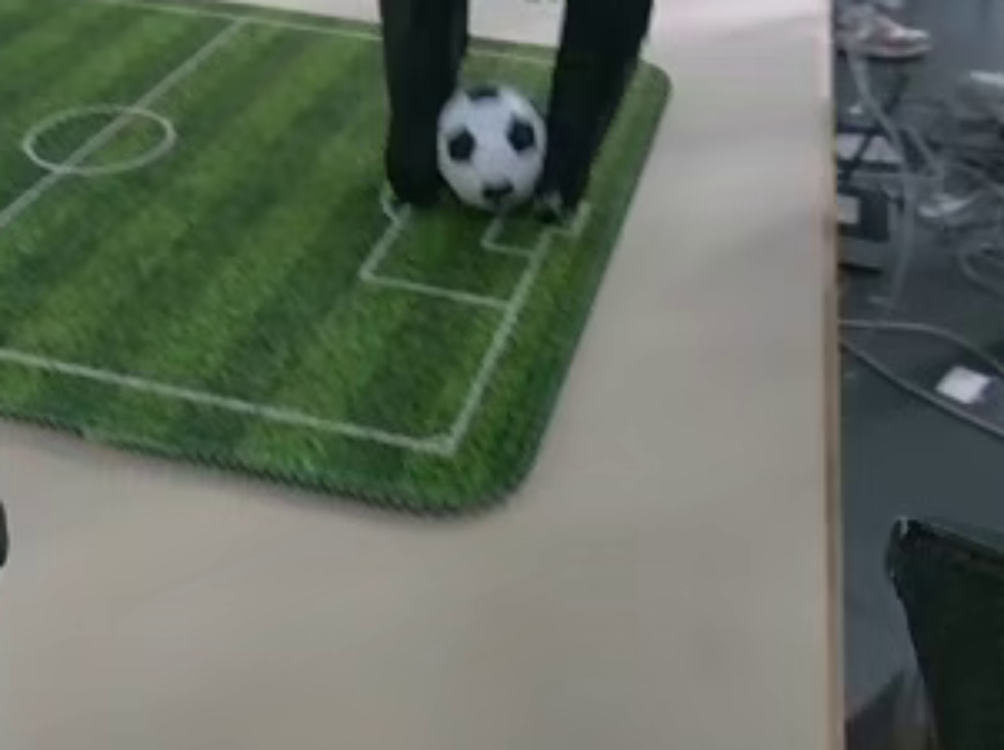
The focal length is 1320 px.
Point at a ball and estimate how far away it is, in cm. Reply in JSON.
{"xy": [491, 148], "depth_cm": 25.6}
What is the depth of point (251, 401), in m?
0.212
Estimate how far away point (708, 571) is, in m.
0.183
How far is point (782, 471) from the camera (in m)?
0.201
